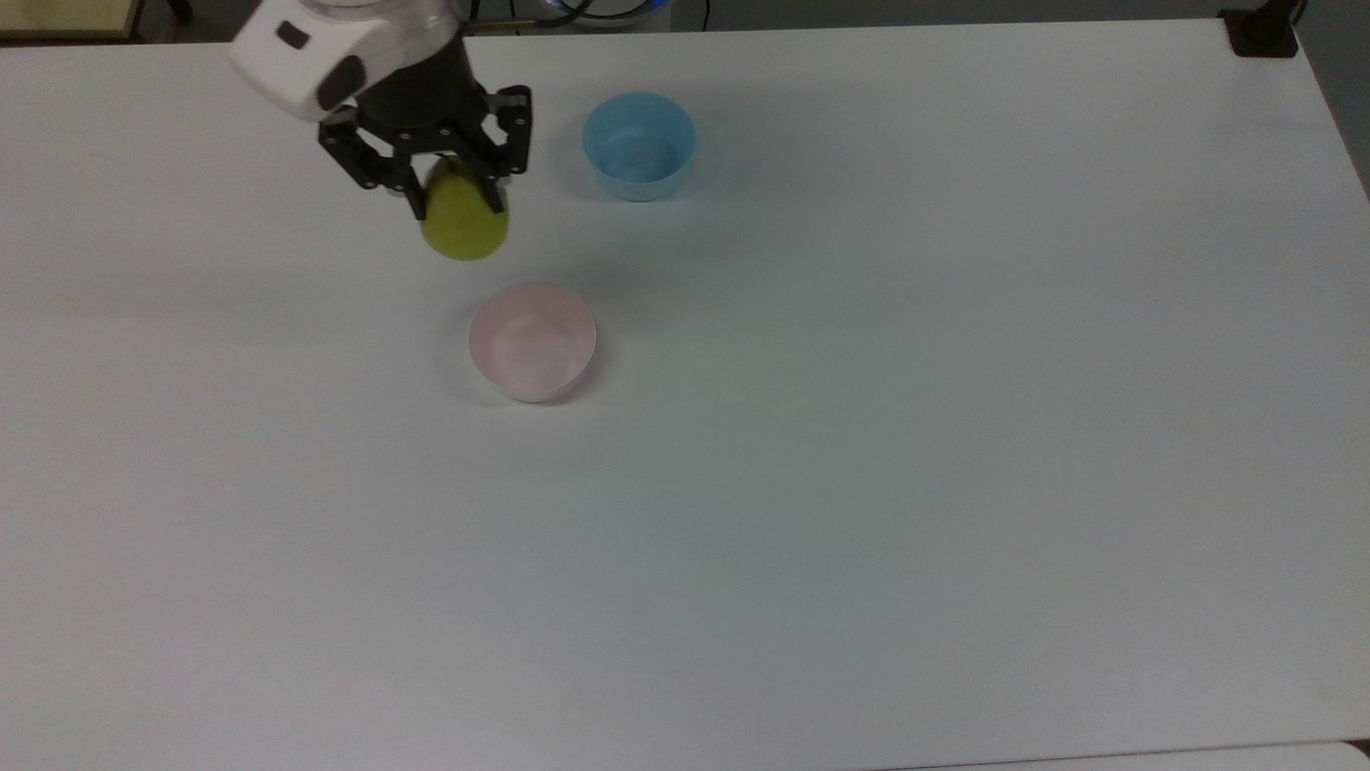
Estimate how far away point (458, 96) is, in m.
0.583
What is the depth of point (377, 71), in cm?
51.9
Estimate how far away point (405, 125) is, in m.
0.579
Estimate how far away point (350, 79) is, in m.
0.510
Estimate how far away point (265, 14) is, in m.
0.506
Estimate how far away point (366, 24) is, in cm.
49.4
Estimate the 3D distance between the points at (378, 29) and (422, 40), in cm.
2.9
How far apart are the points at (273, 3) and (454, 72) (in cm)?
10.3
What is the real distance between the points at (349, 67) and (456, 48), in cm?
7.7
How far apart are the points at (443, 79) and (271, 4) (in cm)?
9.8
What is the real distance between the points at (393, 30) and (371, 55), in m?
0.018
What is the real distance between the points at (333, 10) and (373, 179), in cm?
17.6
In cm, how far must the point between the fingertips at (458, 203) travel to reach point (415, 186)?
3.4
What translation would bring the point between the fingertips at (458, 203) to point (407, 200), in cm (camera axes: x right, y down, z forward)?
-3.0, 0.3, -2.7
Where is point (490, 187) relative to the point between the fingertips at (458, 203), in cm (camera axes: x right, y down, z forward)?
3.0, -0.6, -2.8
